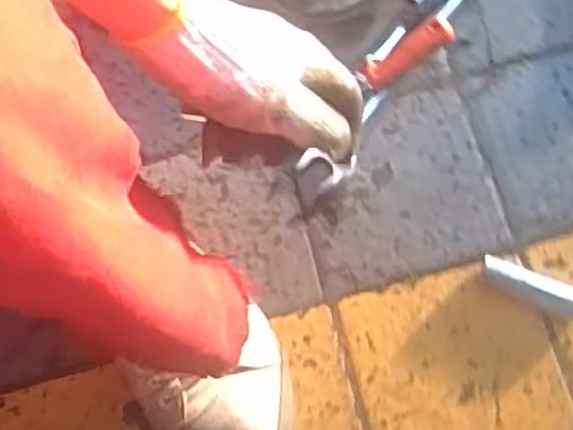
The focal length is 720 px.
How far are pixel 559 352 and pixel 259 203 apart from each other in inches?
10.25

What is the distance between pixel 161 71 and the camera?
0.421 meters

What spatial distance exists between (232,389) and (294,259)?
4.81 inches

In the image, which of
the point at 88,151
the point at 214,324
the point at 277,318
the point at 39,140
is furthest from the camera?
the point at 277,318

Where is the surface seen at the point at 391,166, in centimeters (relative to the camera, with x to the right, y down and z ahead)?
(8.5, -4.0, 58.1)

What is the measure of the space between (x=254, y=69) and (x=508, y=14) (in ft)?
0.999

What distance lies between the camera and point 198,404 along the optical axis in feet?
1.607

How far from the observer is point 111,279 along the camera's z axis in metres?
0.291

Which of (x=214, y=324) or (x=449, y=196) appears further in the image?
(x=449, y=196)

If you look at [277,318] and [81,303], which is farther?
[277,318]

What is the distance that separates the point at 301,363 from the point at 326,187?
14.2 centimetres

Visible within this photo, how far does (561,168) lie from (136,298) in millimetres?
389

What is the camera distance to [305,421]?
53.0cm

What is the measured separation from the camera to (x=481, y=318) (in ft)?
1.760

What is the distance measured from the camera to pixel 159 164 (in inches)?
24.07

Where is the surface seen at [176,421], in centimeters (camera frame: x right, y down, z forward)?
(-7.3, 13.8, 48.7)

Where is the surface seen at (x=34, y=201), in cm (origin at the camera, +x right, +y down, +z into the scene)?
(-8.1, -0.4, 23.8)

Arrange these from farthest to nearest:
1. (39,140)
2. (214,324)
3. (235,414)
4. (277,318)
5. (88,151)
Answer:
(277,318)
(235,414)
(214,324)
(88,151)
(39,140)

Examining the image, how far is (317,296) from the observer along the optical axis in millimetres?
560

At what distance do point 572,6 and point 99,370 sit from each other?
1.635ft

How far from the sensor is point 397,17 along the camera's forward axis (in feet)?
2.015

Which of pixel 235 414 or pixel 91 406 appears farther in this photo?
pixel 91 406

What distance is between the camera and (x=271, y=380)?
0.504 m
